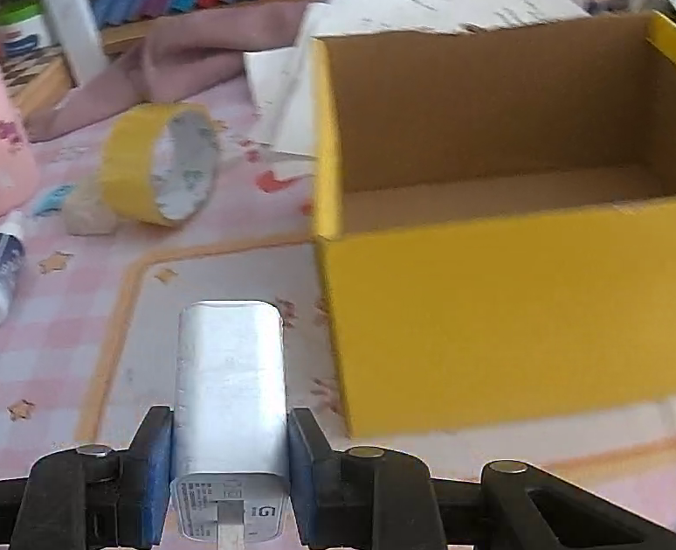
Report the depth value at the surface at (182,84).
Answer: 63.6 centimetres.
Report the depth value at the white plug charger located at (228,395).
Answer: 13.2 centimetres.
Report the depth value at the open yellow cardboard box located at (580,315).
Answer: 25.2 centimetres.
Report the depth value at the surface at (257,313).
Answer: 15.0 centimetres.
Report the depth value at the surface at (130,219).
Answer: 44.4 centimetres.
